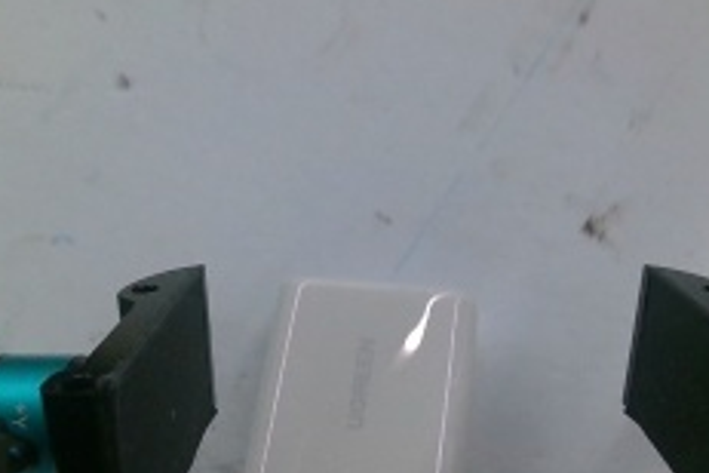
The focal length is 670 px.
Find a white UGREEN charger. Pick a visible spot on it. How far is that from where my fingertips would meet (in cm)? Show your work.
Where the fingertips would meet: at (419, 348), depth ≈ 11.4 cm
White UGREEN charger: at (360, 428), depth ≈ 13.9 cm
Forward = object depth - fingertip depth = 13.9 - 11.4 = 2.5 cm
Right of the fingertips ≈ -1.0 cm
Down from the fingertips ≈ 1.8 cm
Total distance = sqrt(forward^2 + right^2 + down^2) = sqrt(2.5^2 + (-1.0)^2 + 1.8^2) = 3.2 cm
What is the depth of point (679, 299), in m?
0.097
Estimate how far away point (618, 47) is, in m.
0.202
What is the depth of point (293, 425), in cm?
14.1
